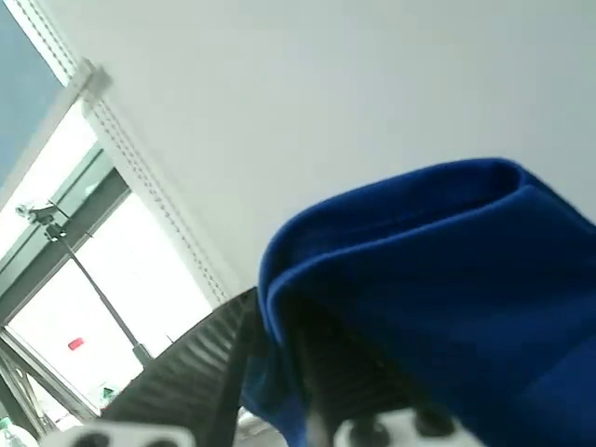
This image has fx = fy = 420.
Input: Find the distance between the white ribbed strip at pixel column 141, row 160 and the camera. Answer in cm.
Output: approx. 66.1 cm
Input: Find the distance between the surface at column 128, row 168 and the camera. Answer in cm.
Output: approx. 67.3 cm
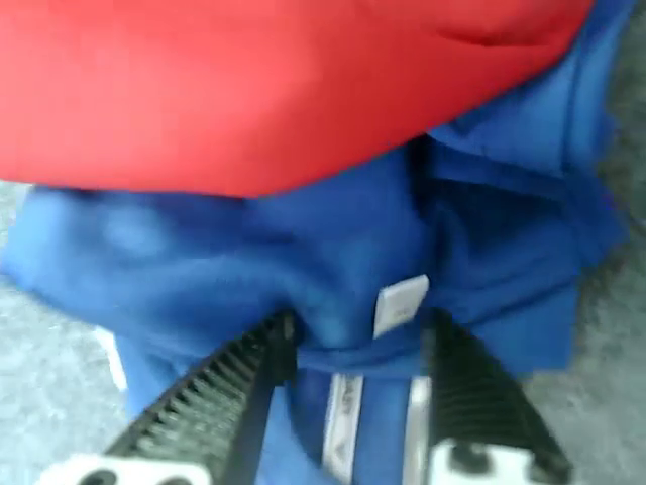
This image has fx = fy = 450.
Input: Find the distance between the blue shirt at pixel column 333, row 263 and the camera. Answer in cm.
Output: approx. 11.9 cm
Input: Find the distance between the surface at column 214, row 370 and the camera. Answer in cm.
Output: approx. 10.1 cm
